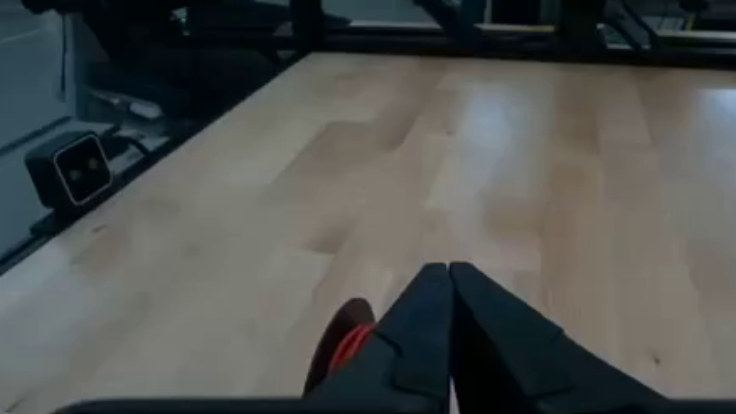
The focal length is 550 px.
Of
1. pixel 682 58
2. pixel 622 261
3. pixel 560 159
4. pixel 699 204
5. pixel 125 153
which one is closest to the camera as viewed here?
pixel 622 261

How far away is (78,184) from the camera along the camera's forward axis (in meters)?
0.414

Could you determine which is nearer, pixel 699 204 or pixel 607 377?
pixel 607 377

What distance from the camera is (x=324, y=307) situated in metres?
0.319

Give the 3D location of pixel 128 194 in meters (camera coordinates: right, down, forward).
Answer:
(-0.191, -0.010, 0.449)

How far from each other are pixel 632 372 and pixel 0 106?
3289 millimetres

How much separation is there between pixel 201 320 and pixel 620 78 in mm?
528

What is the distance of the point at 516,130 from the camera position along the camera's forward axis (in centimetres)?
50.8

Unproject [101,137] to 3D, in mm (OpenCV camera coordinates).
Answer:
(-209, -55, 440)

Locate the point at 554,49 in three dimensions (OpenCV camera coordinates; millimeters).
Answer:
(236, -199, 672)

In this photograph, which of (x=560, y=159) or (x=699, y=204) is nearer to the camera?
(x=699, y=204)

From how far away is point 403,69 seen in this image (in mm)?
676

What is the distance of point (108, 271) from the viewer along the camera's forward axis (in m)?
0.362

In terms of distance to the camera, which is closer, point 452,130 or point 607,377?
point 607,377

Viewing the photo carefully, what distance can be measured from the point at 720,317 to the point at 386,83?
1.442ft

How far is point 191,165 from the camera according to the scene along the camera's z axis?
484 mm

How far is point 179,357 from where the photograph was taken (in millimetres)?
293

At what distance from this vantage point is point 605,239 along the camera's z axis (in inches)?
13.93

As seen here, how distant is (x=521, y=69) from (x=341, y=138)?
0.894ft

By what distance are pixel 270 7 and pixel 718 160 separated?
26.24 inches

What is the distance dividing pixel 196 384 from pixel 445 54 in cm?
55.9

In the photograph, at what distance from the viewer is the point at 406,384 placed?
61 mm

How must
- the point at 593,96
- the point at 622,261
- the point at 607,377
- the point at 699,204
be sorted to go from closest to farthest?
the point at 607,377 → the point at 622,261 → the point at 699,204 → the point at 593,96
